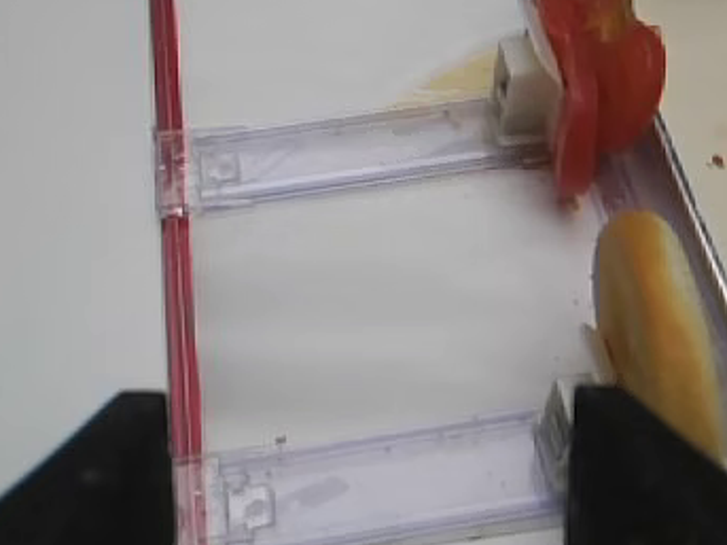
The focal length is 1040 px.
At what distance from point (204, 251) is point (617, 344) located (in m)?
0.163

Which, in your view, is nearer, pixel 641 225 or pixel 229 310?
pixel 641 225

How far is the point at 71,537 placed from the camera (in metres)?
0.086

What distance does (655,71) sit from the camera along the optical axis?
0.352 m

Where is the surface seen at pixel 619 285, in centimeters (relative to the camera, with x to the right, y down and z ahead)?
(7.0, 0.3, 28.4)

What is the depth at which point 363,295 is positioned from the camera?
14.75 inches

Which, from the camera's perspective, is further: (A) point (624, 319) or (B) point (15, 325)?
(B) point (15, 325)

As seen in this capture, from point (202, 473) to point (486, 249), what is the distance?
0.129m

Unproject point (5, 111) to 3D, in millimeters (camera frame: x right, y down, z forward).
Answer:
(-147, -66, 425)

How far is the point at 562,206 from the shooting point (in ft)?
1.284

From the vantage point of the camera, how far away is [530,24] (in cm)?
37.1

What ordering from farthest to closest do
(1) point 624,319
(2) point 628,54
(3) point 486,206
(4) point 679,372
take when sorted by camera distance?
(3) point 486,206
(2) point 628,54
(1) point 624,319
(4) point 679,372

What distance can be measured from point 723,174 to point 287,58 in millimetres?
182

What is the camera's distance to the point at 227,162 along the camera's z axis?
407 mm

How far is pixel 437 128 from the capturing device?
41.2 cm

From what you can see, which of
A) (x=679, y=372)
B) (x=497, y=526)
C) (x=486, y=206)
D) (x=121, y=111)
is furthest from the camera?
(x=121, y=111)

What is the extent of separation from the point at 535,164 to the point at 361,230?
73mm

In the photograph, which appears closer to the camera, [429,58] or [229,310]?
[229,310]

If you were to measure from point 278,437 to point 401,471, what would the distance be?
0.139 ft

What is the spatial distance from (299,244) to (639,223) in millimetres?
143

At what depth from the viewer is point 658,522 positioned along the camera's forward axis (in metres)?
0.090

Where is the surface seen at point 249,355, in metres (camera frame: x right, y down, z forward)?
(-0.040, 0.029, 0.364)

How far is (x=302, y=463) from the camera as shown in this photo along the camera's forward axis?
13.53 inches
